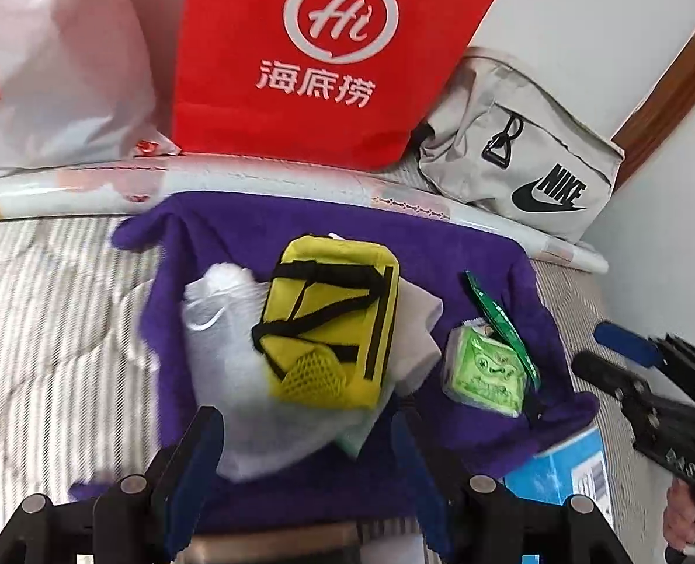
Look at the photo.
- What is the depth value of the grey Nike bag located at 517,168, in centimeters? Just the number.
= 35
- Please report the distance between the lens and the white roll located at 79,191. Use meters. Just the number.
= 0.19
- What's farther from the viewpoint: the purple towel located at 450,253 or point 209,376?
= purple towel located at 450,253
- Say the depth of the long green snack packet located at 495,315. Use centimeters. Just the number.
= 29
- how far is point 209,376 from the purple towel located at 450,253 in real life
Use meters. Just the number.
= 0.23
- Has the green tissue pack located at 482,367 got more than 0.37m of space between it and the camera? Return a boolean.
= False
